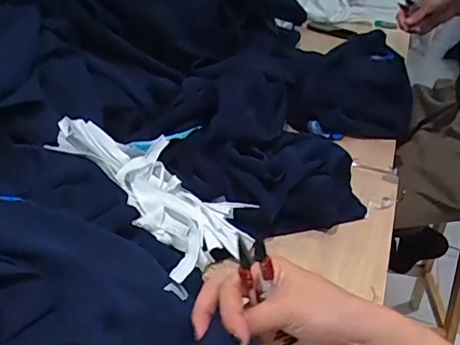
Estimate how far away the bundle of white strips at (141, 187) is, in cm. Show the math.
Edges: (65, 117), (209, 264)
Actual size: about 24.8 cm
Apparent size = sqrt((209 - 65)^2 + (264 - 117)^2) = 206 px
Focal length: about 490 px
Depth = focal length * actual size / apparent size = 490 * 24.8 / 206 = 59.0 cm
